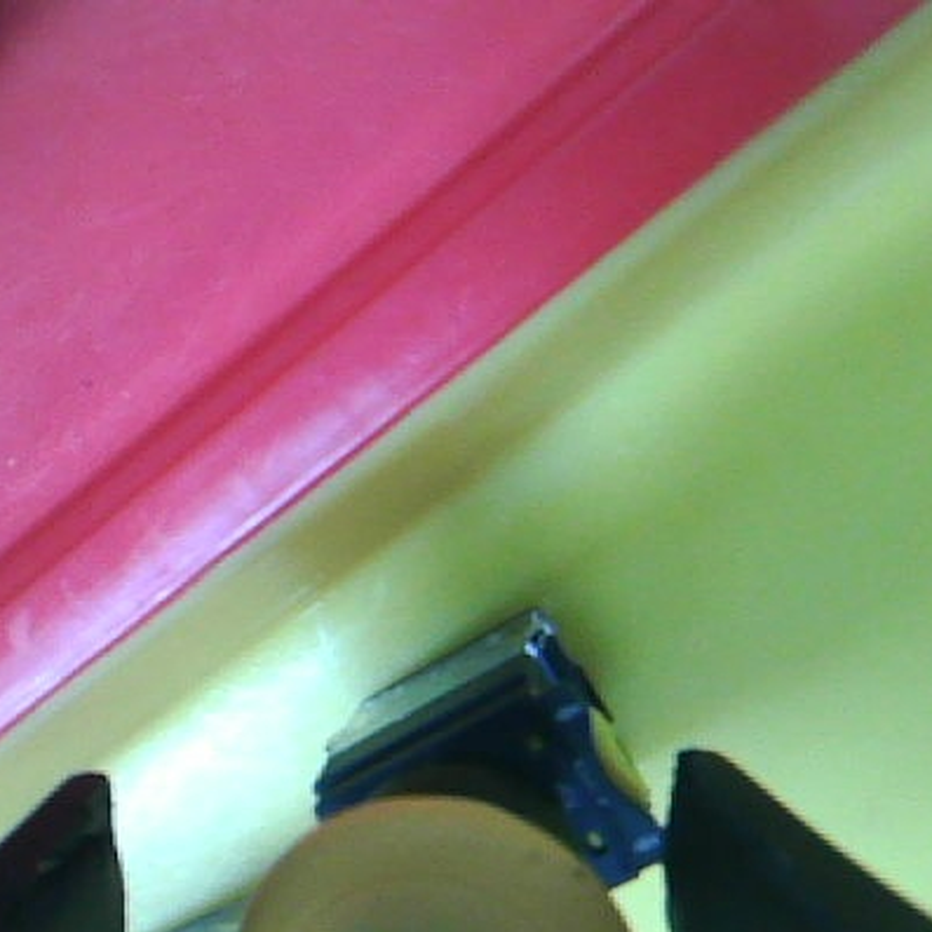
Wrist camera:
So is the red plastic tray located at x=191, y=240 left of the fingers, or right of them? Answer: left
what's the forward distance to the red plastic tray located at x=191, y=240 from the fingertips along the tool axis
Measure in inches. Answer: 2.9in
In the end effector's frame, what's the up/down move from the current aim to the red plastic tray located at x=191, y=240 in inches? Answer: up by 2.1in
